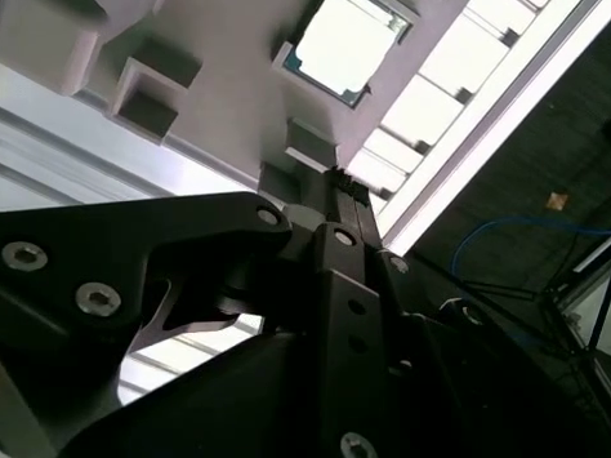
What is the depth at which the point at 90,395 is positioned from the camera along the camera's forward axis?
75 mm

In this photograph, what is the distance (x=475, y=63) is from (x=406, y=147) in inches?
2.48

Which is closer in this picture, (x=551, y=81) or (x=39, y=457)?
(x=39, y=457)

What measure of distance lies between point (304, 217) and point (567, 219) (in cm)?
135.2

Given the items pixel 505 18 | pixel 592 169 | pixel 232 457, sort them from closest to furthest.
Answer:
1. pixel 232 457
2. pixel 505 18
3. pixel 592 169

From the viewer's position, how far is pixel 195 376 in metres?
0.08

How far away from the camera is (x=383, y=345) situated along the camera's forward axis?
3.61 inches

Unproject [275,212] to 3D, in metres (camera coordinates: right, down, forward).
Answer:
(-0.007, -0.004, 0.123)

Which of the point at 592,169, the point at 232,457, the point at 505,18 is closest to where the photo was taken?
the point at 232,457

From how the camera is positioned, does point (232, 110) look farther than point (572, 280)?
No

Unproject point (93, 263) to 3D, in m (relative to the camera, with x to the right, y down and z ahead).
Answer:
(-0.034, 0.006, 0.082)

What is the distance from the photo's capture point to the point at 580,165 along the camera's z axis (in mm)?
1231

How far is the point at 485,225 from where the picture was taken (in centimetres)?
132.1

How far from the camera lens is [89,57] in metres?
0.16

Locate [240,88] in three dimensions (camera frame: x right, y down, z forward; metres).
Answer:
(-0.039, -0.083, 0.302)

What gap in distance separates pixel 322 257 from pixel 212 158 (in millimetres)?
232

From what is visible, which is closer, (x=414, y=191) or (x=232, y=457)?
(x=232, y=457)

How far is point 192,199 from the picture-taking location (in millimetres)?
111

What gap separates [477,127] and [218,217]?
254mm

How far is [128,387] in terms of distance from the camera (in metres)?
0.46

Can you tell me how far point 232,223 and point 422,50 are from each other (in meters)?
0.22

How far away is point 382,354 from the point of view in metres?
0.09

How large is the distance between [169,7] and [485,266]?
1.27 meters
